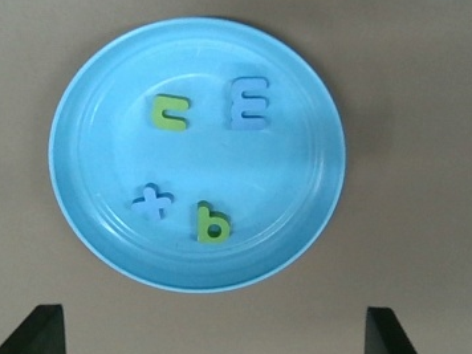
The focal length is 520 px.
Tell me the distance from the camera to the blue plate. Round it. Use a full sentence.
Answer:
The image puts the blue plate at a depth of 37 cm.
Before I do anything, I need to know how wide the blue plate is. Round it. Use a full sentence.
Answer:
Measured across, the blue plate comes to 20 cm.
